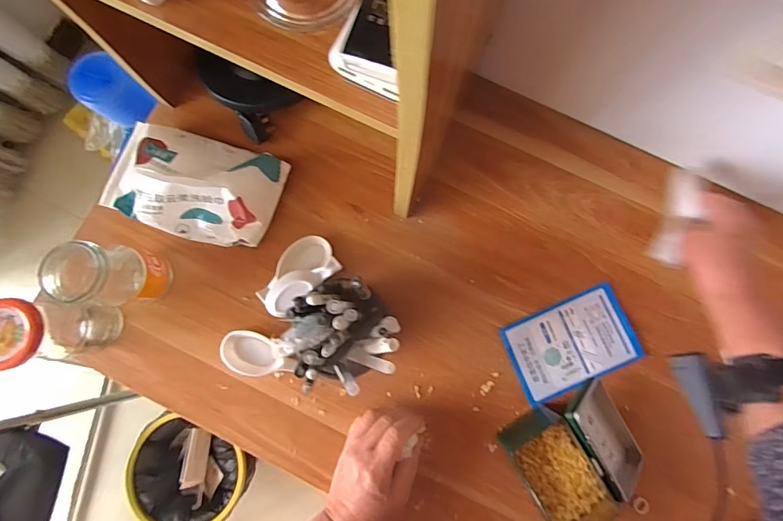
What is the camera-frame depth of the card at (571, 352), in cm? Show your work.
Opposite edges: (513, 370), (628, 317)
True size parallel to the image plane ≈ 13.9 cm
Apparent size = √((628 − 513)² + (370 − 317)²) = 127 px
Focal length ≈ 440 px
Distance from the camera = focal length × true size ÷ apparent size = 440 × 13.9 ÷ 127 = 48.2 cm
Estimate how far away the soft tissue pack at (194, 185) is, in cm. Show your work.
Opposite edges: (114, 166), (276, 210)
True size parallel to the image plane ≈ 18.6 cm
Apparent size = √((276 − 114)² + (210 − 166)²) = 168 px
Distance from the camera = focal length × true size ÷ apparent size = 440 × 18.6 ÷ 168 = 48.7 cm
